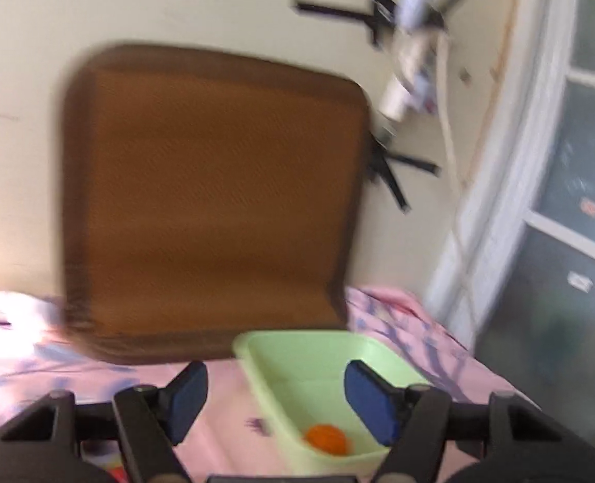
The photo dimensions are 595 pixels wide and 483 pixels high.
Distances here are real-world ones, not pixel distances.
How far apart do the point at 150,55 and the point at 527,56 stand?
642mm

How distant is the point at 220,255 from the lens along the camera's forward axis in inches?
17.81

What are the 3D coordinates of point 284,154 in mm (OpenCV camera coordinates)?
(-15, -104, 448)

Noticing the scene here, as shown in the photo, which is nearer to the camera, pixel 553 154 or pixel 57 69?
pixel 57 69

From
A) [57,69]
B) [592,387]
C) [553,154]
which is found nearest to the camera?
[57,69]

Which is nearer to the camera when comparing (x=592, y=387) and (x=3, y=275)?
(x=3, y=275)

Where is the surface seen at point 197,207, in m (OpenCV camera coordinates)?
(-0.111, -0.039, 0.420)

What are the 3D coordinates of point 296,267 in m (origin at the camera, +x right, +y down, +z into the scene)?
(-0.001, 0.034, 0.514)

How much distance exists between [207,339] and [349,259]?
24.4cm

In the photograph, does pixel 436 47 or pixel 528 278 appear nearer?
pixel 436 47

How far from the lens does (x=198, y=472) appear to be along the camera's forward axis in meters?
0.239

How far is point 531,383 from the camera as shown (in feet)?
1.826

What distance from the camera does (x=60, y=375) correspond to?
0.288 metres

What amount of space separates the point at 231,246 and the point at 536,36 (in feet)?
2.233

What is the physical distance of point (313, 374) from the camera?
400mm

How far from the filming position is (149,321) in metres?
0.412

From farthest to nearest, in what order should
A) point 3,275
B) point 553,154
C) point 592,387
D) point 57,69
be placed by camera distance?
point 553,154 > point 592,387 > point 3,275 > point 57,69

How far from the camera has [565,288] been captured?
52.1 centimetres

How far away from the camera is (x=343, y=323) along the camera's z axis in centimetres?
54.5

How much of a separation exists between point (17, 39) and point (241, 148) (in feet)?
0.918

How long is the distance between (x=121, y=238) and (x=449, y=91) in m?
0.536

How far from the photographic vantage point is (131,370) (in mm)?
335

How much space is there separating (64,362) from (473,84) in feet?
2.383
